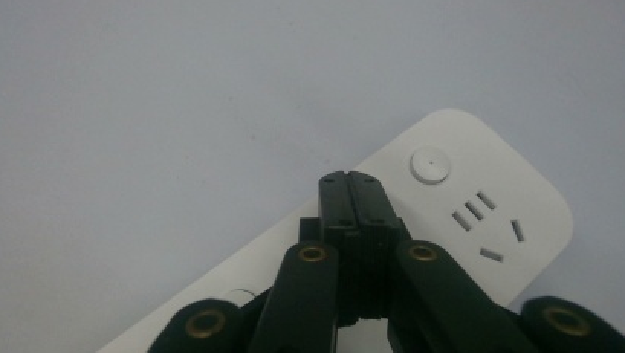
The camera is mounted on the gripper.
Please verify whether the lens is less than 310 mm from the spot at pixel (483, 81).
yep
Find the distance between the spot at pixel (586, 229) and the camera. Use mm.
Depth: 146 mm.
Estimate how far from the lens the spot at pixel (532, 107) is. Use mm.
Maybe 170 mm.
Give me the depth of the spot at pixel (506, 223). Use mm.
About 114 mm.
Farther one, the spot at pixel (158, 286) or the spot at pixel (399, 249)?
Farther: the spot at pixel (158, 286)
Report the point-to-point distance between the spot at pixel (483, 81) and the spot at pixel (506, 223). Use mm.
Around 93 mm, point to point.
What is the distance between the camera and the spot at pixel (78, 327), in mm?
128 mm or so.
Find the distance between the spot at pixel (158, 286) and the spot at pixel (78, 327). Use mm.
33 mm
